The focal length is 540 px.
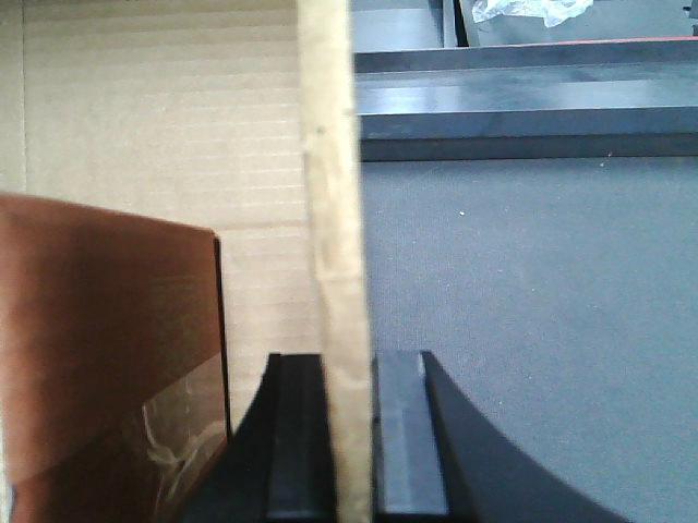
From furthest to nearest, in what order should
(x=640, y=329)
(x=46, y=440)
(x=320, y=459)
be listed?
(x=640, y=329)
(x=46, y=440)
(x=320, y=459)

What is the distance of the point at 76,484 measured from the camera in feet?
0.404

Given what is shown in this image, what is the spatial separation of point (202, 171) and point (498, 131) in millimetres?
465

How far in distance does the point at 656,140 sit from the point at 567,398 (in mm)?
344

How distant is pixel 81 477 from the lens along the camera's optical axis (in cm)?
12.5

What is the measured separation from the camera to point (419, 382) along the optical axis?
3.73 inches

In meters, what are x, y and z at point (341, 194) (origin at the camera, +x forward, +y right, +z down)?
(0.076, -0.001, -0.007)

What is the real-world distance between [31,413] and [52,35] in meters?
0.223

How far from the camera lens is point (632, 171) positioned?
66.2 cm

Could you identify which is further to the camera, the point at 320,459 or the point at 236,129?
the point at 236,129

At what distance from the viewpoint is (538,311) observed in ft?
1.885

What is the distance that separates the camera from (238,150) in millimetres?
267

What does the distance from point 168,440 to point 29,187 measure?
161 mm

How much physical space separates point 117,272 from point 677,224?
636mm

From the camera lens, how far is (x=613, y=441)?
47.5cm

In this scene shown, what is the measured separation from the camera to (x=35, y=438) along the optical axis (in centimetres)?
11.1

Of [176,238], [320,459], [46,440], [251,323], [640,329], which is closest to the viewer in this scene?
[320,459]

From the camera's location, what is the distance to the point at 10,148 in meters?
0.268

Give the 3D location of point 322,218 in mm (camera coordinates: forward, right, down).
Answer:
(76, -4, -4)

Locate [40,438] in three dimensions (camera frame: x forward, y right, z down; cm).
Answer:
(11.3, -6.4, 4.1)

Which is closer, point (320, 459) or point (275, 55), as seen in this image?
point (320, 459)

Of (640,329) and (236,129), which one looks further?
(640,329)

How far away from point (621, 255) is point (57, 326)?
60.2 cm
